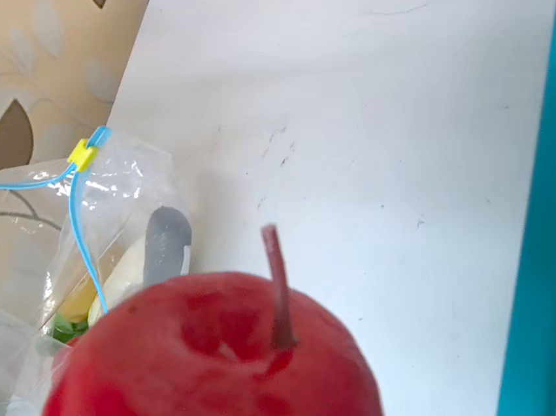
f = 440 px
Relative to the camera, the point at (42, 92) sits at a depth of 0.574 metres.
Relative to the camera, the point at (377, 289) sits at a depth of 0.317 metres.
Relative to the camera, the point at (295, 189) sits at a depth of 0.378 metres.
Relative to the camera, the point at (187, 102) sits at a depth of 0.495 metres.
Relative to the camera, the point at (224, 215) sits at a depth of 0.412 metres.
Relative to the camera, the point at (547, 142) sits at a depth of 0.189 metres.
